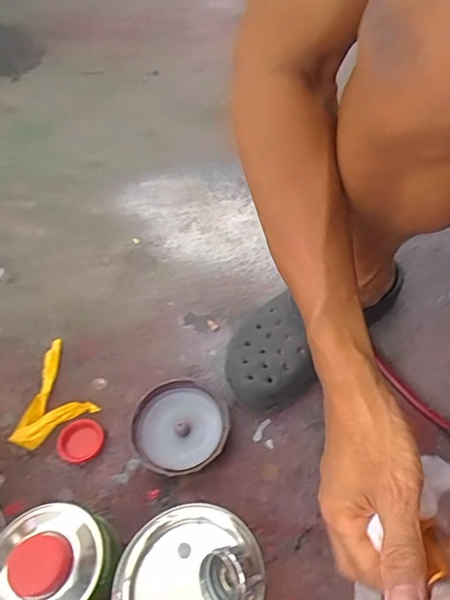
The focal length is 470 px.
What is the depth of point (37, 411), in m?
0.536
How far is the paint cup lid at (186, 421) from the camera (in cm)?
52.9
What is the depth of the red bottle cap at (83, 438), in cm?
52.5
